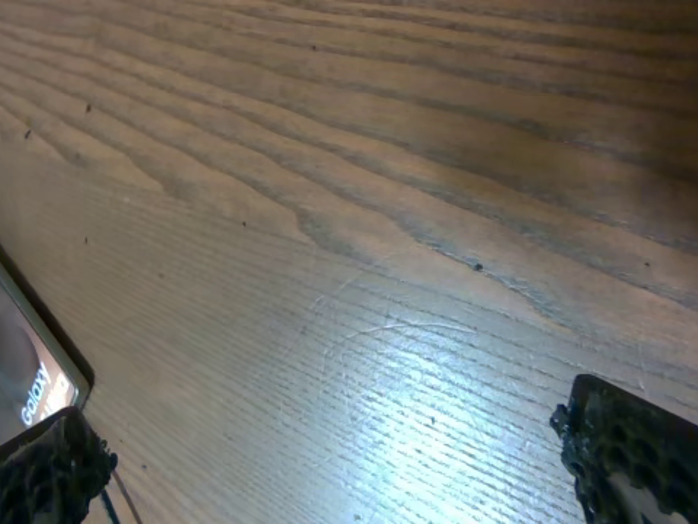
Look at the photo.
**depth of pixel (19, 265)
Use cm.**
29.7 cm

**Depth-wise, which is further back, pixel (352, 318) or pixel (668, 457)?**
pixel (352, 318)

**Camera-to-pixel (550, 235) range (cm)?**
15.4 cm

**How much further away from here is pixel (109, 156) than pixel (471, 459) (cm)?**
7.1 cm

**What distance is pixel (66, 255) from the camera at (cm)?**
27.2 cm

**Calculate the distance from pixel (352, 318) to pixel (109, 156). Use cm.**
16.3 cm

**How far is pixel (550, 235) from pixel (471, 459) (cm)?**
8.4 cm

